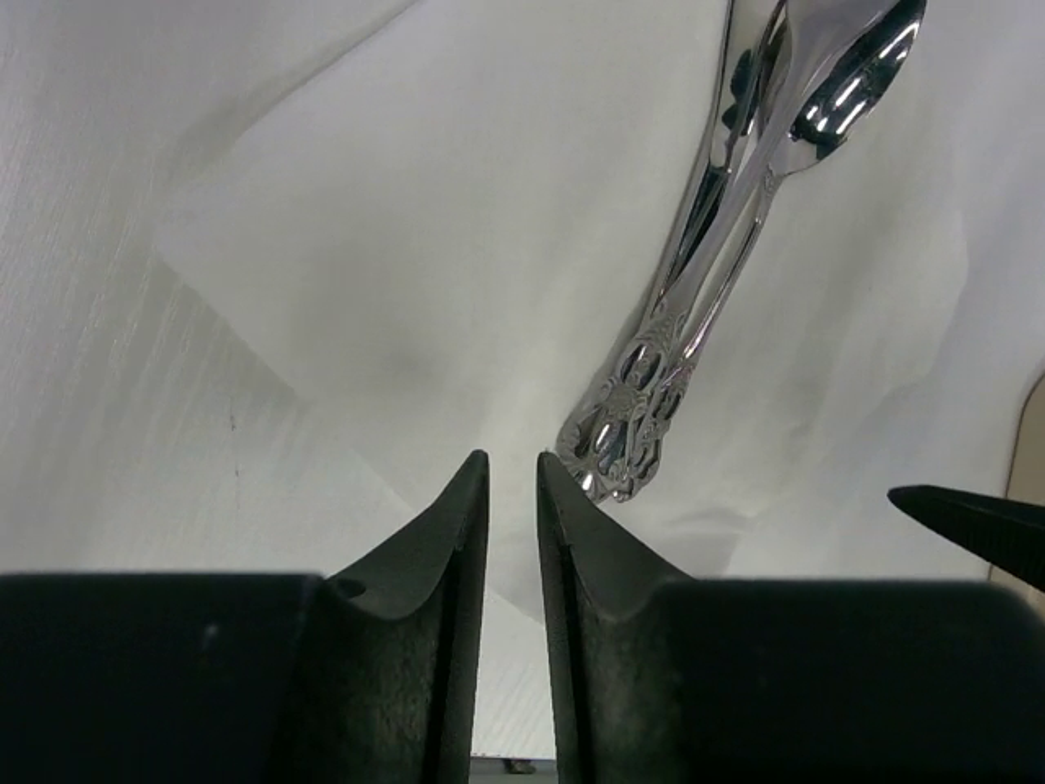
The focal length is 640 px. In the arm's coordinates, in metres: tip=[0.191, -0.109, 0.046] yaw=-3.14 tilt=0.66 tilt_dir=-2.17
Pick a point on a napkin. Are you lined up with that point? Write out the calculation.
Napkin: pixel (410, 245)
Where the gripper would land if lowered straight down: (460, 422)
Error right in the image ≈ -0.012 m
Error up in the image ≈ 0.049 m
Image right, in the arm's axes = (cos(yaw), sin(yaw)) = (cos(-3.14), sin(-3.14)) = (-1.000, -0.002)
Image up, in the arm's axes = (-sin(yaw), cos(yaw)) = (0.002, -1.000)
Move = error right × image right + error up × image up = -0.012 × (-1.000, -0.002) + 0.049 × (0.002, -1.000) = (0.012, -0.049) m
Target = tip + move = (0.191, -0.109) + (0.012, -0.049) = (0.203, -0.158) m
Distance to move = √(0.012² + (-0.049)²) = 0.050 m
Lined up (within 0.02 m)? 0.050 ≥ 0.02, so no
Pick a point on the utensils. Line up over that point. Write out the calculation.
Utensils: pixel (678, 335)
Where the gripper would land if lowered straight down: (460, 422)
Error right in the image ≈ 0.071 m
Error up in the image ≈ 0.019 m
Image right, in the arm's axes = (cos(yaw), sin(yaw)) = (cos(-3.14), sin(-3.14)) = (-1.000, -0.002)
Image up, in the arm's axes = (-sin(yaw), cos(yaw)) = (0.002, -1.000)
Move = error right × image right + error up × image up = 0.071 × (-1.000, -0.002) + 0.019 × (0.002, -1.000) = (-0.071, -0.019) m
Target = tip + move = (0.191, -0.109) + (-0.071, -0.019) = (0.120, -0.128) m
Distance to move = √((-0.071)² + (-0.019)²) = 0.073 m
Already lined up (within 0.02 m)? 0.073 ≥ 0.02, so no
